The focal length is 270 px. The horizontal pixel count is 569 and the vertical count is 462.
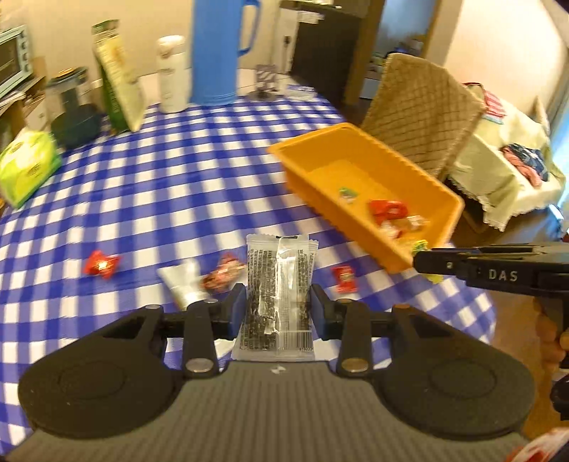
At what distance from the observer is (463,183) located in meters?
1.63

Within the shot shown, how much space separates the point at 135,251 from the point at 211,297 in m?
0.12

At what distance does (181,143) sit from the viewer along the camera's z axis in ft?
1.55

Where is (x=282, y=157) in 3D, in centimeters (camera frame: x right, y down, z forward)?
(0.7, -9.4, 36.2)

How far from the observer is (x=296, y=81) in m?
0.83

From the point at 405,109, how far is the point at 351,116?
1908 millimetres

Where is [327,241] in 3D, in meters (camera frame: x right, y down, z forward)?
(0.068, 0.023, 0.362)

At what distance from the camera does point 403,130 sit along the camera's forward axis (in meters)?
0.88

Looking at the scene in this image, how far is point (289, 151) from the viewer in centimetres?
39.7

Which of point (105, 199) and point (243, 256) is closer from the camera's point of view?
point (243, 256)

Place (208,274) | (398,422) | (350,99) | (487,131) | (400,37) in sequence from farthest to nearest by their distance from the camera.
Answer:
(400,37), (350,99), (487,131), (208,274), (398,422)

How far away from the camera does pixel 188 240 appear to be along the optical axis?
328 mm

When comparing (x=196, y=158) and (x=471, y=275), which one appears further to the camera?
(x=196, y=158)

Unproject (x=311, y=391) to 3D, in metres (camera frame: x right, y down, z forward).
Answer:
(0.008, 0.038, 0.051)

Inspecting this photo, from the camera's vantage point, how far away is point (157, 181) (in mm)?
395

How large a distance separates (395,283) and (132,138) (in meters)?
0.55

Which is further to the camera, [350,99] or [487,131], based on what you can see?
[350,99]

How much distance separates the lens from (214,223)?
353 millimetres

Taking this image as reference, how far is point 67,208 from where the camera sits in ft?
1.07

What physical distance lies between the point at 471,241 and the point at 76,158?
7.036 feet

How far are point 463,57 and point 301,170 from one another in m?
2.08

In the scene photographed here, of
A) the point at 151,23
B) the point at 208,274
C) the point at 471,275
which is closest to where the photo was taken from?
the point at 471,275

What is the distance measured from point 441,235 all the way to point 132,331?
36.1 cm
